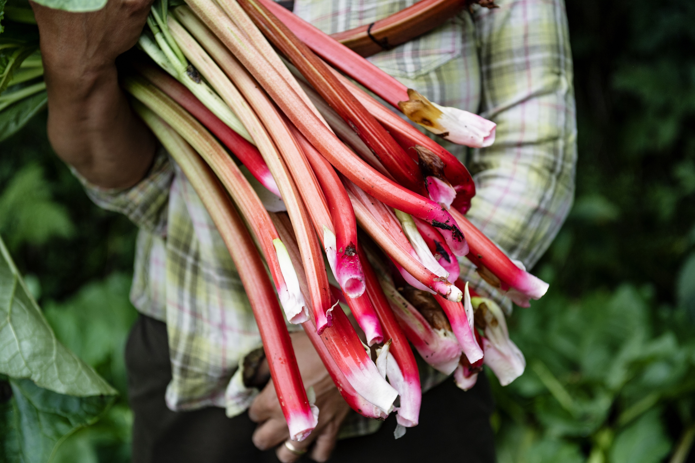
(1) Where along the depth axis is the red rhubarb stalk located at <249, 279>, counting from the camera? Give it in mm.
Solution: 734
